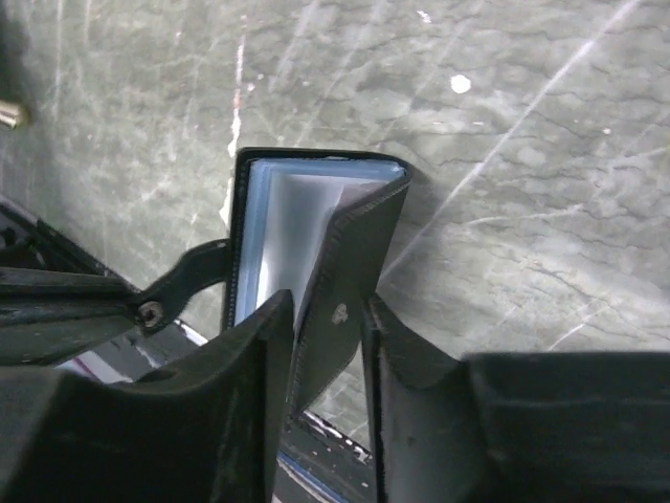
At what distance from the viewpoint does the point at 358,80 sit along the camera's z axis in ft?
0.607

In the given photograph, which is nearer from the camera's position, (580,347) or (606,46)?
(606,46)

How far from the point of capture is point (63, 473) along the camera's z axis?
30 millimetres

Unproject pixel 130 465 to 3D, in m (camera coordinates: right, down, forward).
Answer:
(-0.018, 0.019, 0.035)

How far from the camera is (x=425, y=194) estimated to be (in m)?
0.187

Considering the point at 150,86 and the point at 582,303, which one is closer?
the point at 582,303

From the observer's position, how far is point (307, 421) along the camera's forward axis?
289 millimetres

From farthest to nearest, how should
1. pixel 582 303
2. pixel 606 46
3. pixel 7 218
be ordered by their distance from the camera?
pixel 7 218
pixel 582 303
pixel 606 46

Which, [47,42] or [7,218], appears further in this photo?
[7,218]

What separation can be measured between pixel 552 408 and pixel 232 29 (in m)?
0.231

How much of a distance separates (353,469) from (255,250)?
7.43 inches

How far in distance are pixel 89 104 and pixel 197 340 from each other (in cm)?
19.5

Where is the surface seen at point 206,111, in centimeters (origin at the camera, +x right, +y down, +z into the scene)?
(-8.0, -8.0, 24.0)

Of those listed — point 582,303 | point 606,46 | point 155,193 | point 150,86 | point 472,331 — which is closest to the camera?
point 606,46

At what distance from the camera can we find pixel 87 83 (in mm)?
293

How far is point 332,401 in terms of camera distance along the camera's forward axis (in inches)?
10.56

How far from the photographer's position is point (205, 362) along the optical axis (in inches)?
3.34

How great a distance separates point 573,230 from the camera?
0.159m

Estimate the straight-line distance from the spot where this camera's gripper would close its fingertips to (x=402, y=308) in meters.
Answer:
0.074

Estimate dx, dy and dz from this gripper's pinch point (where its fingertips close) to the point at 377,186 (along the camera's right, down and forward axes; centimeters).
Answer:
(1.7, -4.1, 1.1)

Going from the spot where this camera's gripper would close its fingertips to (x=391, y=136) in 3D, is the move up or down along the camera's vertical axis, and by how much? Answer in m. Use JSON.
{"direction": "up", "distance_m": 0.067}

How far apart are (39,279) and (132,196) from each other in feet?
0.700

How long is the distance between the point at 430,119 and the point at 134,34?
19.8 cm

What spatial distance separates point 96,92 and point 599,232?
1.059 feet

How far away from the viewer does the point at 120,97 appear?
0.914ft

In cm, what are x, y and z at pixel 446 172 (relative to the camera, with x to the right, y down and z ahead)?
(4.5, -3.3, 17.8)

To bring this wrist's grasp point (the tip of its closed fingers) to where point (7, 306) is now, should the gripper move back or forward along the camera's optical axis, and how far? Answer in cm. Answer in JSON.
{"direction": "back", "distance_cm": 4.1}
